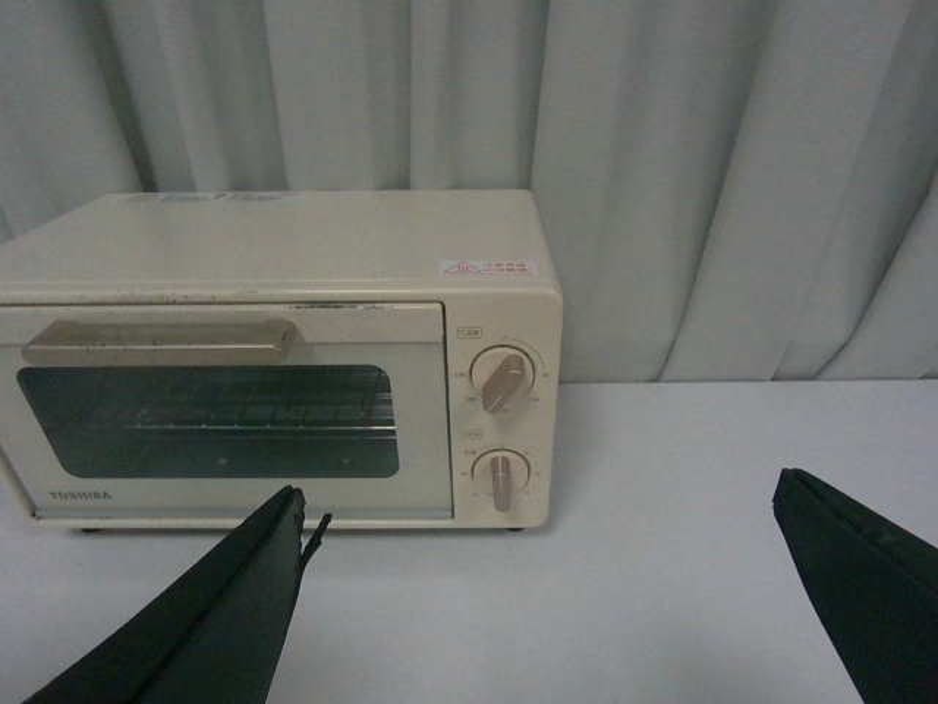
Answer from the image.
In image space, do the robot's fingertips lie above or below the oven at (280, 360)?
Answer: below
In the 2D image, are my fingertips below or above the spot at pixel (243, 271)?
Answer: below
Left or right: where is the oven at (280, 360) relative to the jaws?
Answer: left
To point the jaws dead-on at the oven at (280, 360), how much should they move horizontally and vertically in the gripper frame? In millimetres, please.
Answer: left by 103 / down by 77
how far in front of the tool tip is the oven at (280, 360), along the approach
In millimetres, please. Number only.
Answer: 176
